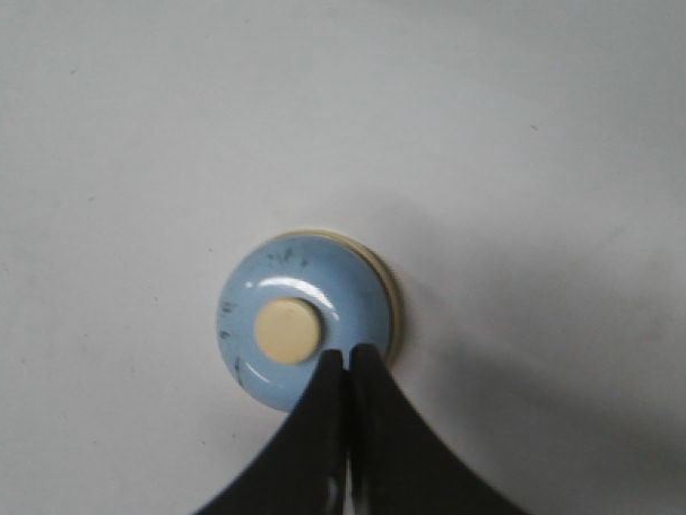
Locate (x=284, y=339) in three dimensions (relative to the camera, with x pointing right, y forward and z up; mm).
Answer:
(-18, 169, -25)

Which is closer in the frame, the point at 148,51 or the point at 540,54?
the point at 540,54

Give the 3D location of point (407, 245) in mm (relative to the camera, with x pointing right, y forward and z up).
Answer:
(24, 205, 4)

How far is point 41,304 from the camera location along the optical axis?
226 millimetres

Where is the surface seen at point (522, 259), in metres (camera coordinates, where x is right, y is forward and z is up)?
(0.064, 0.199, -0.001)

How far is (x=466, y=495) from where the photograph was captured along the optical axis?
6.6 cm

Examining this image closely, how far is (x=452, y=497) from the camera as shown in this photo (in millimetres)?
66

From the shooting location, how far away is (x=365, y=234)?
0.207 metres

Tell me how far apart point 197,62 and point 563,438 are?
19.6cm

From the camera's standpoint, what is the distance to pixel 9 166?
0.231 meters

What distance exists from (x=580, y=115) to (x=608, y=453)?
4.63 inches

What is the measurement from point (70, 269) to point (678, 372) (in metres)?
0.227

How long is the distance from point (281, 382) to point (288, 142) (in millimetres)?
91

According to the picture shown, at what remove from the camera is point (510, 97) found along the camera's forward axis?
201 millimetres

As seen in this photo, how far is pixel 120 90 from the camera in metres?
0.226

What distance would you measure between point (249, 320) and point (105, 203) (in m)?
0.091

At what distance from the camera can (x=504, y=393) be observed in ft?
0.653

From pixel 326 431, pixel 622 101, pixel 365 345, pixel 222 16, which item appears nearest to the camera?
pixel 326 431

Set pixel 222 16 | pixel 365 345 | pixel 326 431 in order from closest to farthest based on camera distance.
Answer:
pixel 326 431, pixel 365 345, pixel 222 16

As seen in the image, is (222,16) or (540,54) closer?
(540,54)

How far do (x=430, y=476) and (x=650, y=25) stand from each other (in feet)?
0.628

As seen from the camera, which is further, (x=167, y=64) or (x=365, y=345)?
(x=167, y=64)

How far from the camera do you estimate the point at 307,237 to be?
0.608 ft
